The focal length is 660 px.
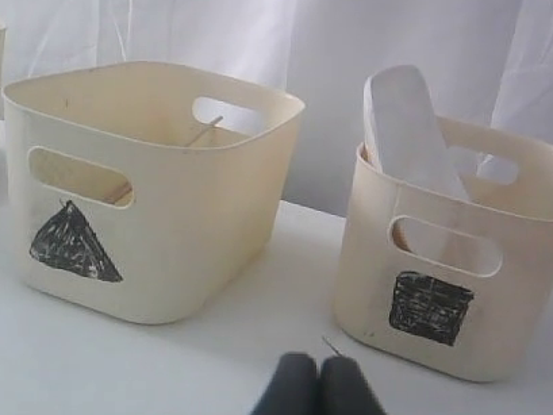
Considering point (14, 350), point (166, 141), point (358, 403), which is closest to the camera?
point (358, 403)

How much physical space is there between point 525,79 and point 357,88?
0.611 ft

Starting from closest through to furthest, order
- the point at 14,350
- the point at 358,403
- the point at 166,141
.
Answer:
the point at 358,403 → the point at 14,350 → the point at 166,141

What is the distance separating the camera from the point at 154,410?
1.405ft

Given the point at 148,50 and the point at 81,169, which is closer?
the point at 81,169

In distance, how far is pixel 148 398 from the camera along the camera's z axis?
438mm

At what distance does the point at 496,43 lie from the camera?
2.331ft

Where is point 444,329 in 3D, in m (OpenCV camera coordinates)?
(0.125, 0.090, 0.487)

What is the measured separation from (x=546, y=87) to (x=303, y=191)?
1.020ft

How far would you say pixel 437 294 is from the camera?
47.8cm

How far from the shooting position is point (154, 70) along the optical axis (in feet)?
2.192

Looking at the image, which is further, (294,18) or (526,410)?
(294,18)

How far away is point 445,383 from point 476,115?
1.163 ft

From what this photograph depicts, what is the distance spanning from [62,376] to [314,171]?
456 mm

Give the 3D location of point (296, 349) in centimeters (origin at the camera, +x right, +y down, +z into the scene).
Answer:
(1.6, 11.0, 51.4)

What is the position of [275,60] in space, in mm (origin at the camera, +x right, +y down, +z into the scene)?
(-1, -176, 800)

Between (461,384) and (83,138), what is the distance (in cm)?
33.0

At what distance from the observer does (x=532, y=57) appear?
0.704 metres

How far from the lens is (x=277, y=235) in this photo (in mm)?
709

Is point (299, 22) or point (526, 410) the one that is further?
point (299, 22)

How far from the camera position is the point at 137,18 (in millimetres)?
854

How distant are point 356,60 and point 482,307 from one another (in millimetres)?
386

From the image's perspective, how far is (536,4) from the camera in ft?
2.245
